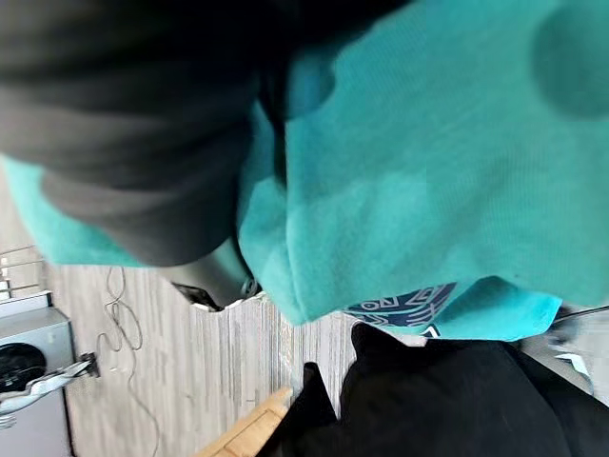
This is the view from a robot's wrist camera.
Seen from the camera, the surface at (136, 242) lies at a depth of 7 cm.
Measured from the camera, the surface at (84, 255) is 7 cm away.
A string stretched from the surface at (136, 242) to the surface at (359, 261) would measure 5 cm.
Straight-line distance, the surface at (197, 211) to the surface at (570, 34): 7 cm.
